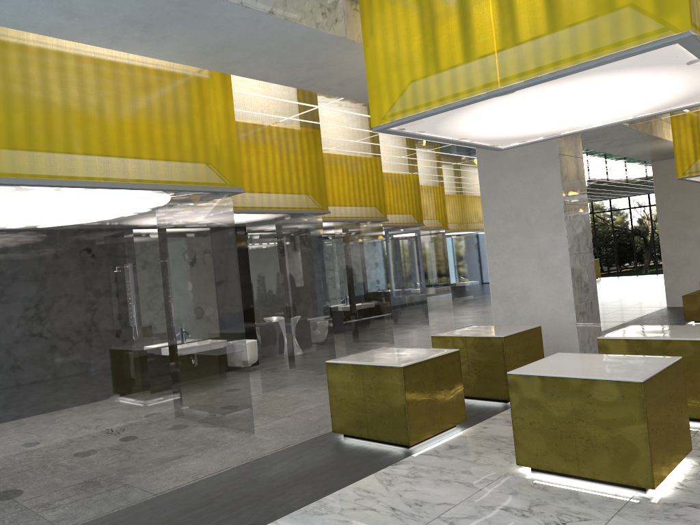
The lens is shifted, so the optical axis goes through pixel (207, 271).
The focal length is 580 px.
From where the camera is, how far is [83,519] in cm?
645

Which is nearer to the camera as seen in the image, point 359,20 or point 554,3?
point 554,3

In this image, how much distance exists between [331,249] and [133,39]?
55.7ft

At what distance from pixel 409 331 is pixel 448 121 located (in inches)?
608

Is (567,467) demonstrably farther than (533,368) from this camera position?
No

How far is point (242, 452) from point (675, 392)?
5.19 meters

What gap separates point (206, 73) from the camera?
357 inches

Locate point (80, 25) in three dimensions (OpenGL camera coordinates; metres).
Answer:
(-1.37, 2.65, -6.29)

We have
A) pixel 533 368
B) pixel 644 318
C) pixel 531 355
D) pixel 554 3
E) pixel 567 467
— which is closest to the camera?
pixel 554 3

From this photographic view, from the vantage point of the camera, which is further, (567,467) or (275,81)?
(275,81)

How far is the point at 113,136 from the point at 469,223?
2843 centimetres

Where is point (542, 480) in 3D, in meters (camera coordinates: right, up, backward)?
(3.64, -2.28, -6.36)

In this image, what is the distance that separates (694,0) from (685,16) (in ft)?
1.05

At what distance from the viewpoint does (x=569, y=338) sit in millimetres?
11602

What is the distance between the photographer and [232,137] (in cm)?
931

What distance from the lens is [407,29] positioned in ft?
21.8

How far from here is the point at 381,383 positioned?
7919mm

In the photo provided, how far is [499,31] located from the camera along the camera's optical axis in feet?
19.3

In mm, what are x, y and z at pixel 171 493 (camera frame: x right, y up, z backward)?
(-446, -2664, -7005)

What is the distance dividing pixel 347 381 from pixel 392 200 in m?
14.6

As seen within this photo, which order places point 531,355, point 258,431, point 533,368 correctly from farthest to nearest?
point 531,355 > point 258,431 > point 533,368

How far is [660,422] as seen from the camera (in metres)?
5.89

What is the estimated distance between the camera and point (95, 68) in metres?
7.81
